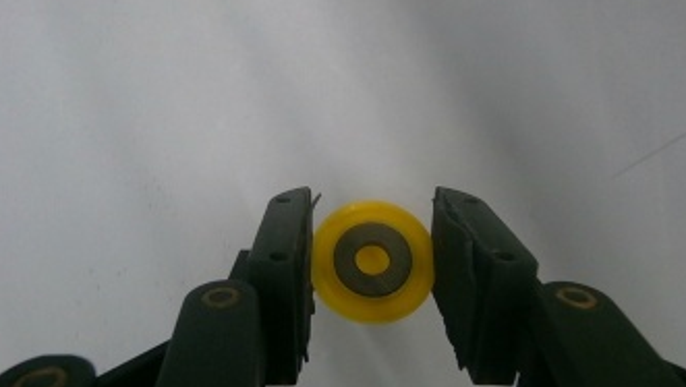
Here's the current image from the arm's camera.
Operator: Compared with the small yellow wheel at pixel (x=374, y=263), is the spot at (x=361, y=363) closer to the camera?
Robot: No.
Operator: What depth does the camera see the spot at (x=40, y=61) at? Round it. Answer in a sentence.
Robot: The spot at (x=40, y=61) is at a depth of 6 in.
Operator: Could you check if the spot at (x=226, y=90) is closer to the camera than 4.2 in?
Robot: No.
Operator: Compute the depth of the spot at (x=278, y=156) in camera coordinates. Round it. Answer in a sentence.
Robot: The depth of the spot at (x=278, y=156) is 6 in.
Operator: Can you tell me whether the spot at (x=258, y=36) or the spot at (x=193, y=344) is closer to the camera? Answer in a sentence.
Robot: Of the spot at (x=258, y=36) and the spot at (x=193, y=344), the shallower in depth is the spot at (x=193, y=344).
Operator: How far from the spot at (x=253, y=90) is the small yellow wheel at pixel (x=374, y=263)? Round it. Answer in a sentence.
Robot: The small yellow wheel at pixel (x=374, y=263) and the spot at (x=253, y=90) sit about 3 in from each other.
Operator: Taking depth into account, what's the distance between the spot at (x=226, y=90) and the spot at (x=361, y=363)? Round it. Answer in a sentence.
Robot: The spot at (x=226, y=90) and the spot at (x=361, y=363) are 4 in apart.
